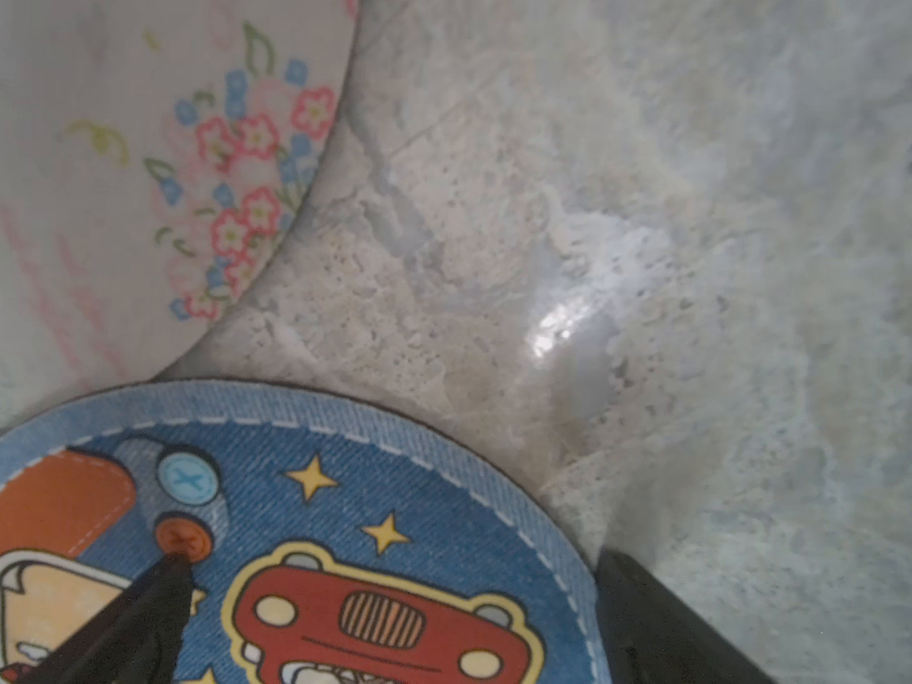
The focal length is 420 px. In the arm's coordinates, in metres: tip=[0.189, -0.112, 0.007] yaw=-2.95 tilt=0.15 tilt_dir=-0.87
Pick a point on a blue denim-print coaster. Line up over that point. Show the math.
Blue denim-print coaster: at (330, 520)
Spot straight below the gripper: (397, 563)
Gap right in the picture ≈ -0.013 m
Gap up in the picture ≈ 0.018 m
Picture right, in the arm's axes = (cos(yaw), sin(yaw)) = (cos(-2.95), sin(-2.95)) = (-0.982, -0.190)
Picture up, in the arm's axes = (-sin(yaw), cos(yaw)) = (0.190, -0.982)
Move = gap right × picture right + gap up × picture up = -0.013 × (-0.982, -0.190) + 0.018 × (0.190, -0.982) = (0.016, -0.015) m
New position = tip + move = (0.189, -0.112) + (0.016, -0.015) = (0.205, -0.127) m
Length of the move = √(0.016² + (-0.015)²) = 0.022 m
Lined up to begin with (within 0.02 m)? 0.022 ≥ 0.02, so no
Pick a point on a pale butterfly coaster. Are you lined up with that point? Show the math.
Pale butterfly coaster: at (39, 165)
Spot straight below the gripper: (397, 563)
Gap right in the picture ≈ -0.060 m
Gap up in the picture ≈ 0.080 m
Picture right, in the arm's axes = (cos(yaw), sin(yaw)) = (cos(-2.95), sin(-2.95)) = (-0.982, -0.190)
Picture up, in the arm's axes = (-sin(yaw), cos(yaw)) = (0.190, -0.982)
Move = gap right × picture right + gap up × picture up = -0.060 × (-0.982, -0.190) + 0.080 × (0.190, -0.982) = (0.074, -0.067) m
New position = tip + move = (0.189, -0.112) + (0.074, -0.067) = (0.263, -0.179) m
Length of the move = √(0.074² + (-0.067)²) = 0.100 m
Lined up (within 0.02 m)? 0.100 ≥ 0.02, so no
